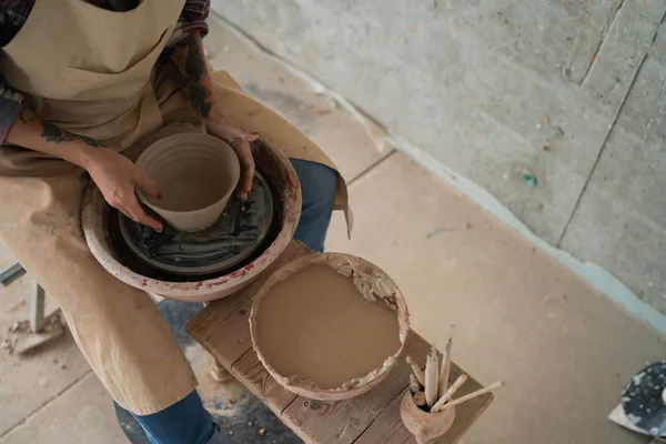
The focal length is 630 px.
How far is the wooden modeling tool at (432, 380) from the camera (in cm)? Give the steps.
Edges: (432, 345), (432, 406)
Actual size across the line of sight ≈ 10.1 cm
Apparent size = 406 - 345 = 61 px
Distance = focal length · actual size / apparent size = 630 · 10.1 / 61 = 104.3 cm
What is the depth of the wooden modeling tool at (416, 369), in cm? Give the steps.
Edges: (407, 356), (425, 385)
Actual size across the line of sight ≈ 6.0 cm
Apparent size = √((425 - 407)² + (385 - 356)²) = 34 px
Distance = focal length · actual size / apparent size = 630 · 6.0 / 34 = 111.2 cm
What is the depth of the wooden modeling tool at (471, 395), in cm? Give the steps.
Edges: (439, 408), (502, 383)
Actual size across the line of sight ≈ 11.3 cm
Apparent size = √((502 - 439)² + (408 - 383)²) = 68 px
Distance = focal length · actual size / apparent size = 630 · 11.3 / 68 = 104.7 cm
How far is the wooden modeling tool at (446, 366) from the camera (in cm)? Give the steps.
Edges: (448, 337), (442, 396)
Actual size across the line of sight ≈ 10.0 cm
Apparent size = √((448 - 442)² + (396 - 337)²) = 59 px
Distance = focal length · actual size / apparent size = 630 · 10.0 / 59 = 106.8 cm
